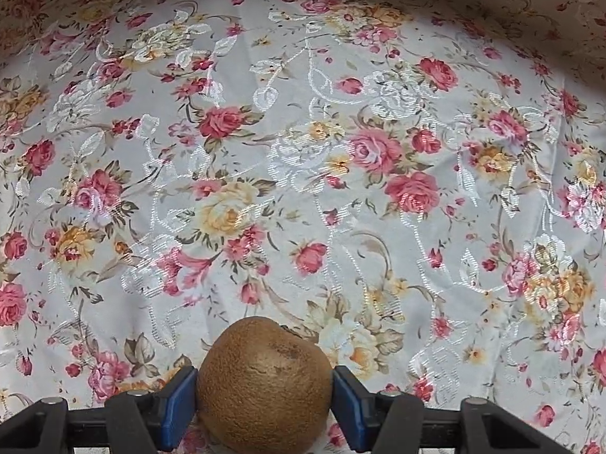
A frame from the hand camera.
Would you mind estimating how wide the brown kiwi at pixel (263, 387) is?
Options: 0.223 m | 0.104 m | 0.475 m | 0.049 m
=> 0.049 m
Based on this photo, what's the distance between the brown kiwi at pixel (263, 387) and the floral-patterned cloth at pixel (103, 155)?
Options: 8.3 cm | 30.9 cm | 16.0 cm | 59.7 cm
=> 16.0 cm
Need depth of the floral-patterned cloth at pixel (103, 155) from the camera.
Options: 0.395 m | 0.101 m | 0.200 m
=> 0.200 m
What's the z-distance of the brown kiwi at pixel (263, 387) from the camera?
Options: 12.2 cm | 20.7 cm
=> 12.2 cm
